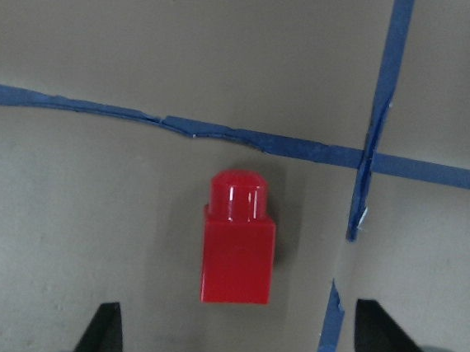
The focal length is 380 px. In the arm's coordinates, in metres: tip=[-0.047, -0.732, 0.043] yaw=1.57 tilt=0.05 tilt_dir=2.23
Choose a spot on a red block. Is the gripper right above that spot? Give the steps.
Red block: at (240, 231)
Where the gripper would land: (234, 302)
Gap right in the picture ≈ 0.003 m
Gap up in the picture ≈ 0.032 m
Picture right, in the arm's axes = (cos(yaw), sin(yaw)) = (cos(1.57), sin(1.57)) = (0.001, 1.000)
Picture up, in the arm's axes = (-sin(yaw), cos(yaw)) = (-1.000, 0.001)
Move = gap right · picture right + gap up · picture up = 0.003 · (0.001, 1.000) + 0.032 · (-1.000, 0.001) = (-0.032, 0.003) m
Goal = tip + move = (-0.047, -0.732) + (-0.032, 0.003) = (-0.079, -0.729) m
Distance to move = √((-0.032)² + 0.003²) = 0.032 m
Lined up (within 0.02 m)? 0.032 ≥ 0.02, so no
